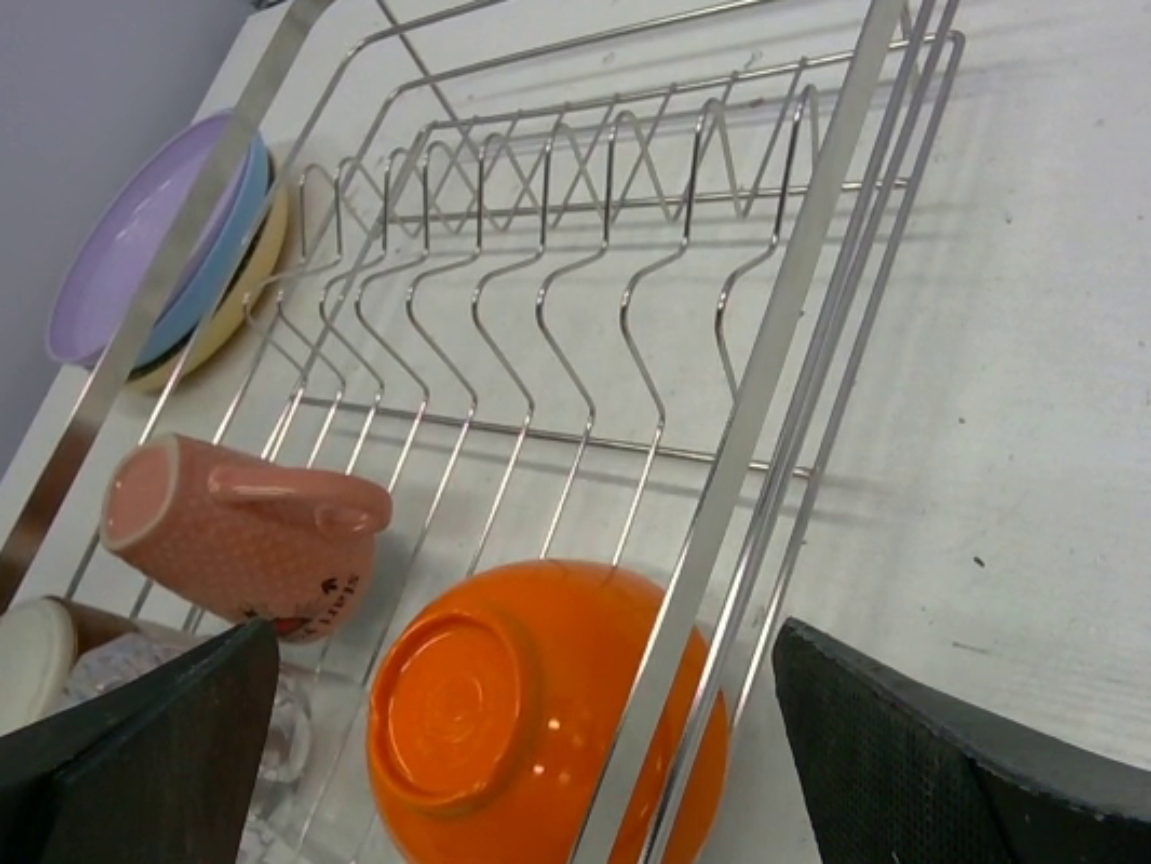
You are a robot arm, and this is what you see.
Looking at the image, the pink mug is positioned relative to the orange bowl @ [502, 690] in this vertical direction: up.
Toward the orange bowl @ [502, 690], the lavender plate @ [100, 286] must move in the image in this vertical direction: down.
The horizontal direction the lavender plate @ [100, 286] must move in the image to reach the orange bowl @ [502, 690] is right.
The side of the image the orange bowl @ [502, 690] must move toward to reach the pink mug is the left.
toward the lavender plate @ [100, 286], the camera-relative depth direction for the orange bowl @ [502, 690]: farther
